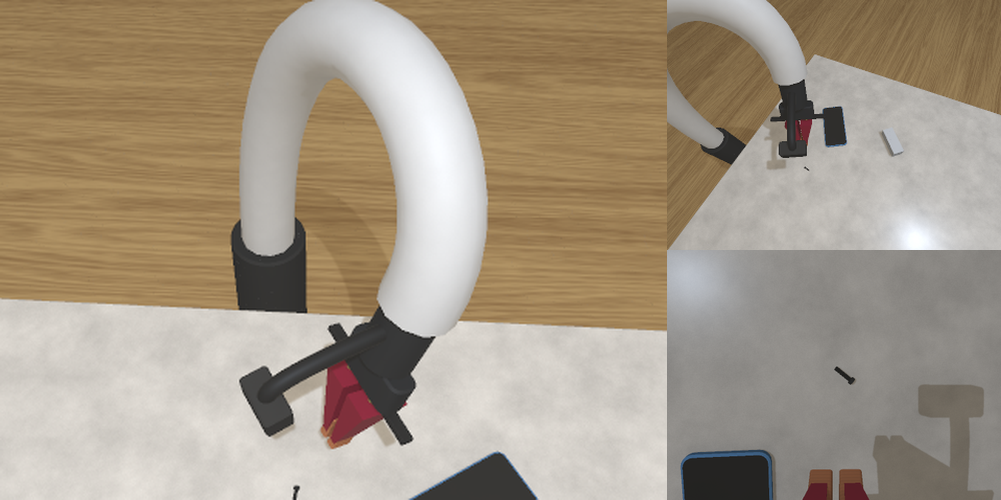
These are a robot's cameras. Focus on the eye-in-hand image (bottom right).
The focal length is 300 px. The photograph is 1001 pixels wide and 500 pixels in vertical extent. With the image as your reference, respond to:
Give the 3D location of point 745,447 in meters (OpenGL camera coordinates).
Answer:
(-0.072, -0.059, -0.249)

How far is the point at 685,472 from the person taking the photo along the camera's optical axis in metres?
0.239

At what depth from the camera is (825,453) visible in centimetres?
25.4

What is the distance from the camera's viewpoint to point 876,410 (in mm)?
253

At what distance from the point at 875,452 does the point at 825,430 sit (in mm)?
48

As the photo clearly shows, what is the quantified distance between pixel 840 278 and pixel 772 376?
0.310ft

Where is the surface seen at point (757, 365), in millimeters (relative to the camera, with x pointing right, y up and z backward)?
(-61, 7, -241)

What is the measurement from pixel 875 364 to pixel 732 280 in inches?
5.06

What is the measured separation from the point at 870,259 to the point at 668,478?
0.238m

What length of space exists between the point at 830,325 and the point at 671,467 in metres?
0.170

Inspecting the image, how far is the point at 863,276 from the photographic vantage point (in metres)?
0.238

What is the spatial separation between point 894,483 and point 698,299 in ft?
0.721

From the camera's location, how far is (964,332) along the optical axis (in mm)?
250

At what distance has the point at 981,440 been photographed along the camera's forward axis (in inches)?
10.39

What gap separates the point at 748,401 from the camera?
0.244 meters

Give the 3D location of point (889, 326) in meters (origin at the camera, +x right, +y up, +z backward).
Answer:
(0.045, 0.040, -0.245)

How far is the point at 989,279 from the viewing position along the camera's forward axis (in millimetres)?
246

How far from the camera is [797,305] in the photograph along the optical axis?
237mm
